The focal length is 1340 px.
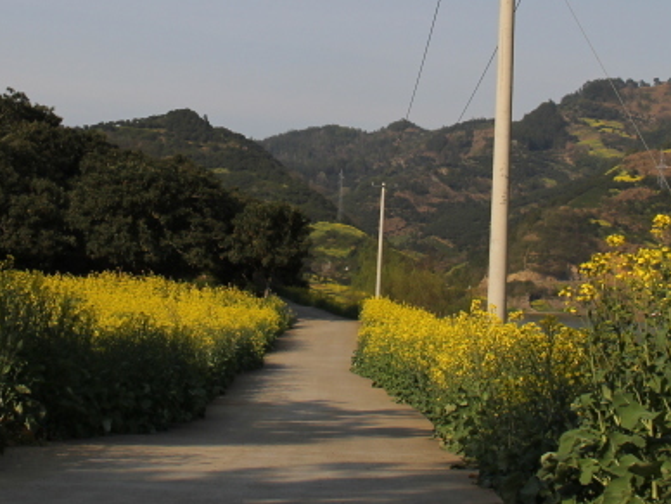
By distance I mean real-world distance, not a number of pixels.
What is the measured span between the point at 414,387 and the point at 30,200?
110 feet

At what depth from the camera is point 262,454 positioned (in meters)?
12.7

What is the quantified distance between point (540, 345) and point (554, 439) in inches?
71.3

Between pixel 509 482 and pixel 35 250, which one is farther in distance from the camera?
pixel 35 250

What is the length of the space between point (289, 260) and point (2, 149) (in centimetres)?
1610

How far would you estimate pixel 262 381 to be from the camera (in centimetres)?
2570

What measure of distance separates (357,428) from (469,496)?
578 cm

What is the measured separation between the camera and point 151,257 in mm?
55337

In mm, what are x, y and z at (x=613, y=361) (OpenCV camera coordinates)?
(1528, 592, 7519)

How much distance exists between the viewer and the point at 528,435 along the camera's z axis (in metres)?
9.12

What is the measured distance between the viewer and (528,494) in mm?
8352

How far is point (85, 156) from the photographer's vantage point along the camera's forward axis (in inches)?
2361

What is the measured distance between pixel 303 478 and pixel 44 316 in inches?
163

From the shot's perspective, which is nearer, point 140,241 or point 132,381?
point 132,381

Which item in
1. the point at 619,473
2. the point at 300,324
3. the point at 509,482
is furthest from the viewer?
the point at 300,324

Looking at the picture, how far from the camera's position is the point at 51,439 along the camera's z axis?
13.3 meters

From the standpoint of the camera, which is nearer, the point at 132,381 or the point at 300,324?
the point at 132,381

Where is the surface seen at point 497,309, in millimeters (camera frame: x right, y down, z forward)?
(1912, 662, 16074)

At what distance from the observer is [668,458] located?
20.0 ft

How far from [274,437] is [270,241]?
46.0 metres

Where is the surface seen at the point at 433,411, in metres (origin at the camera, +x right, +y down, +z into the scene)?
(1.14, 1.85, 16.04)

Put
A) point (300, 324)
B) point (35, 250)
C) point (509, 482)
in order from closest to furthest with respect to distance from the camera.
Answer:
point (509, 482) < point (35, 250) < point (300, 324)

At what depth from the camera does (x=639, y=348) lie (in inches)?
281
